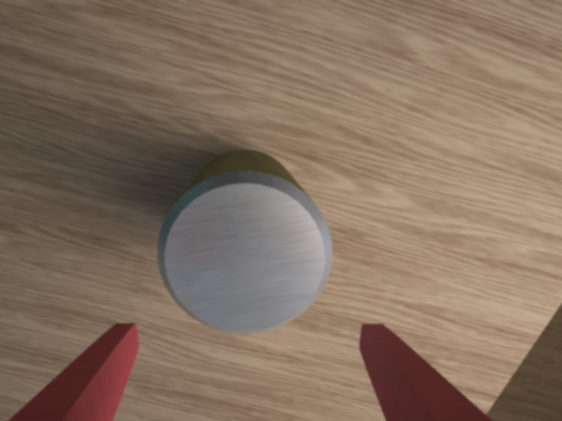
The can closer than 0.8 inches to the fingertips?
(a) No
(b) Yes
(a)

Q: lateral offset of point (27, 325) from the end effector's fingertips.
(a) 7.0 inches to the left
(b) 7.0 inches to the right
(a)

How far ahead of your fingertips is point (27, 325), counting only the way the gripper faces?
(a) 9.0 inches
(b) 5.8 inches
(b)

